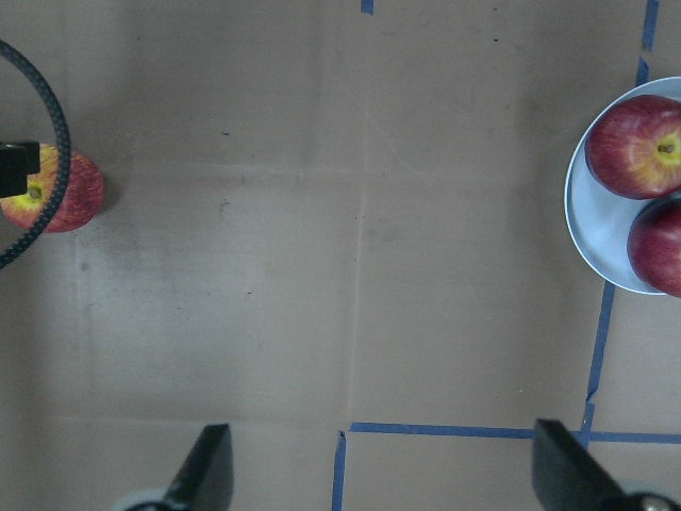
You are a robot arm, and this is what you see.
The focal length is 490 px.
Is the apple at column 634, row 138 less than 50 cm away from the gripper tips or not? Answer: yes
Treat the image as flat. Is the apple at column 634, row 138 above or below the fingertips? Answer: above
